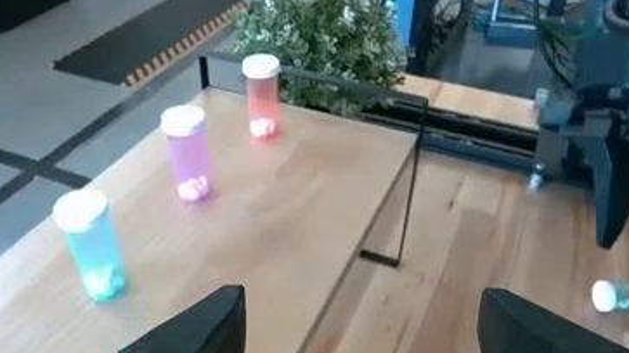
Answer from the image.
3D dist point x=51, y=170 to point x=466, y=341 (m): 1.92
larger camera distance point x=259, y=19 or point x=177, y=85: point x=177, y=85
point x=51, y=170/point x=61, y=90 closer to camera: point x=51, y=170
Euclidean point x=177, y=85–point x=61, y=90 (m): 0.51
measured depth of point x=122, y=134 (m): 2.24
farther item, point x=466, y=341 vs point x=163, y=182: point x=466, y=341
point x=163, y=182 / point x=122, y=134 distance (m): 1.95
